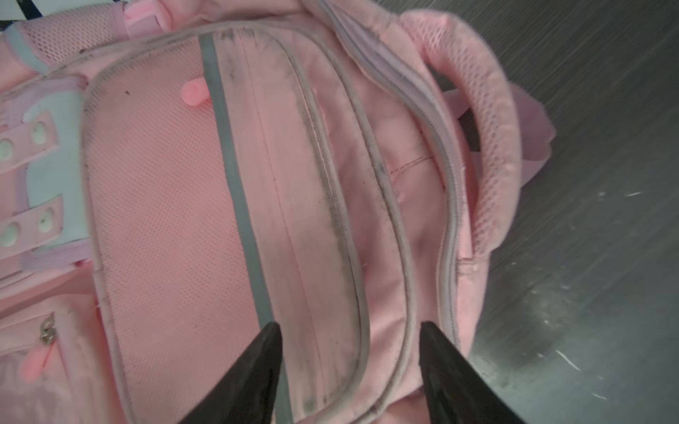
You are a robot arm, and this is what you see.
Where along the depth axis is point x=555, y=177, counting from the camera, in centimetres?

16.4 cm

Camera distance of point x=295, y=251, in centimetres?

12.6 cm

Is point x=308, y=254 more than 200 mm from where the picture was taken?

nope

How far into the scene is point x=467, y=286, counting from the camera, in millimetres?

119 mm

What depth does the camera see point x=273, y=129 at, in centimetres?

12.8 cm

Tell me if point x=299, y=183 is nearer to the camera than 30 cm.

yep

